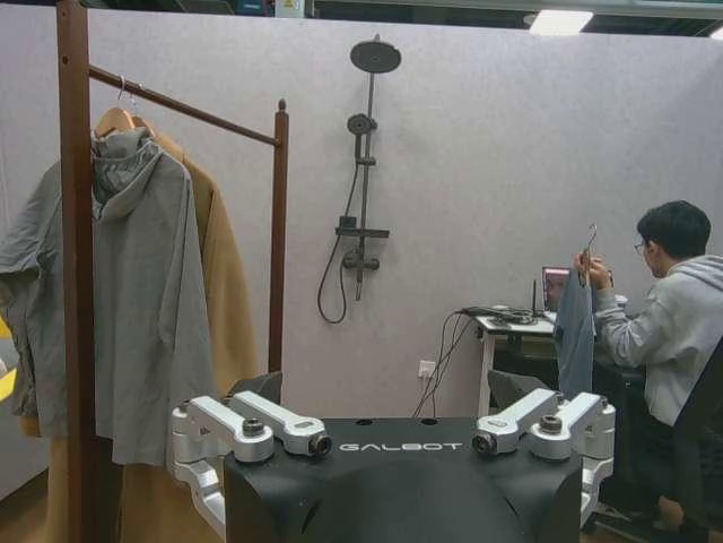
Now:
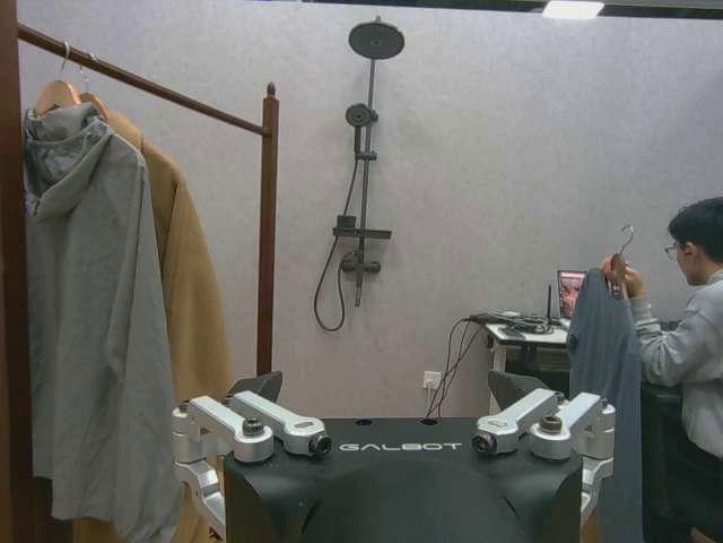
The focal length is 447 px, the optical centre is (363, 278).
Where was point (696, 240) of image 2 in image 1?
[657, 239]
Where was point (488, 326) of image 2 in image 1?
[478, 318]
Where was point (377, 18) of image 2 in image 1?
[377, 37]
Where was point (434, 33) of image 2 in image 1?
[429, 47]
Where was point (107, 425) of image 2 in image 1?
[157, 389]
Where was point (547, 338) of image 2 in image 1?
[531, 328]
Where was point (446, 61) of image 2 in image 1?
[440, 74]
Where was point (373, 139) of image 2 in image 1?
[372, 146]
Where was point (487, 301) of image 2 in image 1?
[477, 295]
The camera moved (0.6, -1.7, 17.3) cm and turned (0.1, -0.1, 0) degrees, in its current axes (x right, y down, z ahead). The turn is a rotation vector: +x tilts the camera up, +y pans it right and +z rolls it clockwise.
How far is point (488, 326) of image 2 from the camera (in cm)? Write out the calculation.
Same point in image 1: (478, 318)
Lens distortion: small
With the camera's turn undone = (478, 318) rotated by (-0.1, 0.1, 0) degrees = (479, 319)
Disparity in x = 479 - 488 = -9 px, too small to triangulate
Depth ≈ 190.0 cm
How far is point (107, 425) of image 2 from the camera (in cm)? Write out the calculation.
Same point in image 1: (157, 389)
Lens distortion: small
With the camera's turn undone = (157, 389) rotated by (-0.1, 0.1, 0) degrees = (158, 390)
Disparity in x = 158 - 107 = 51 px
Pixels from centre = 158 - 363 = -205 px
Depth = (focal length · move right - pixels from centre · move ahead) / disparity = (447 · 0.6 - (-205) · 17.3) / 51 = (268.2 - (-3546.5)) / 51 = 3814.7 / 51 = 74.8 cm
